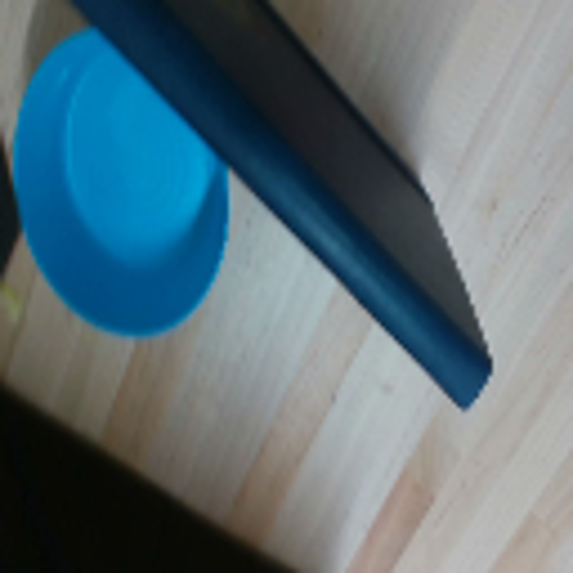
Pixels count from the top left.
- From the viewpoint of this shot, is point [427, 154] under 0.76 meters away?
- Yes
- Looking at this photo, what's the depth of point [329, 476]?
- Its depth is about 0.416 meters.
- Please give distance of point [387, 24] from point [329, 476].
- Approximately 0.242 meters.
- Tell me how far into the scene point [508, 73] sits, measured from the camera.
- Looks like 0.328 meters.
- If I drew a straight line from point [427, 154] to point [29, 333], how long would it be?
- Around 0.290 meters.
